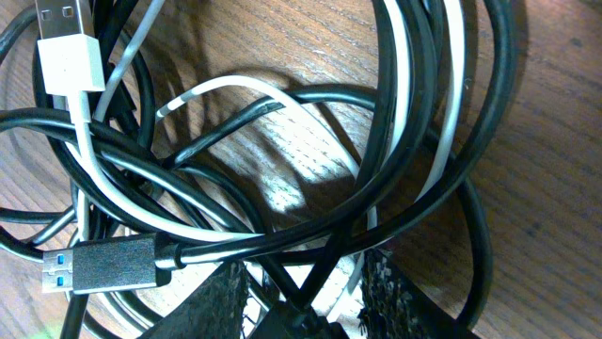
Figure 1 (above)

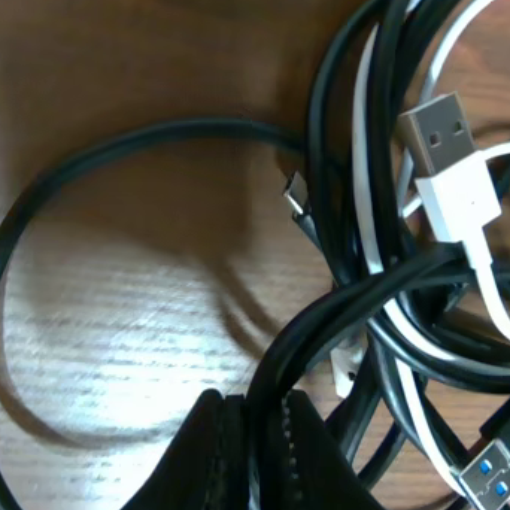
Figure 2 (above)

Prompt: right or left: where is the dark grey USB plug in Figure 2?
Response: right

